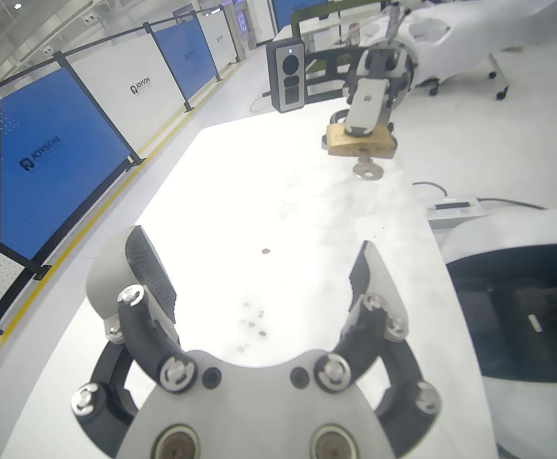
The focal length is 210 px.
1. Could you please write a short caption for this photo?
A robot gripper reaches over a white table while another gripper holds a padlock with a key in it.
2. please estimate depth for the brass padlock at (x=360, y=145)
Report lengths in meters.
Estimated at 0.14 metres.
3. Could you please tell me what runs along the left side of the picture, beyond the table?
It is a row of partition panels printed with a company logo.
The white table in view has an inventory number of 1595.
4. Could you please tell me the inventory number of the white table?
The white table's inventory number is 1595.
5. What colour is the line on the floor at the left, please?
The line on the floor is yellow.
